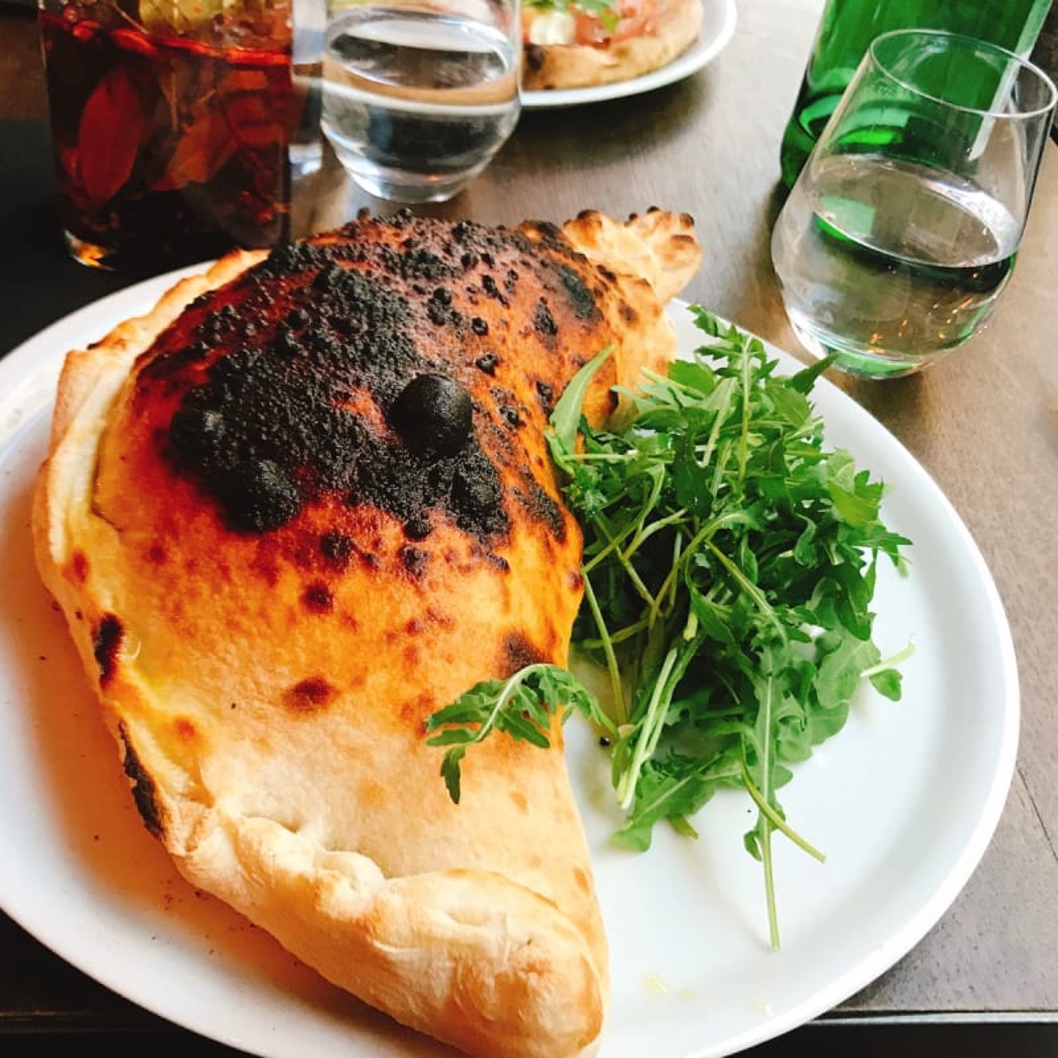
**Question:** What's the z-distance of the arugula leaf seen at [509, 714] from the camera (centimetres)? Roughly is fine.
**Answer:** 44 centimetres

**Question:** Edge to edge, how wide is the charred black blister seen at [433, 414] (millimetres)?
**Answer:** 21 millimetres

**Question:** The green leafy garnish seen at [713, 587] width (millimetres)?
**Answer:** 98 millimetres

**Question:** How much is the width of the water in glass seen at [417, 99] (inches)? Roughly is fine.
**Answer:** 3 inches

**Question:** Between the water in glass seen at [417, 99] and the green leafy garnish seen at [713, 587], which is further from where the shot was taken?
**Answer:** The water in glass

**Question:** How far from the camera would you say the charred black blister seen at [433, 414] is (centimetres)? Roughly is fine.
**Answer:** 46 centimetres

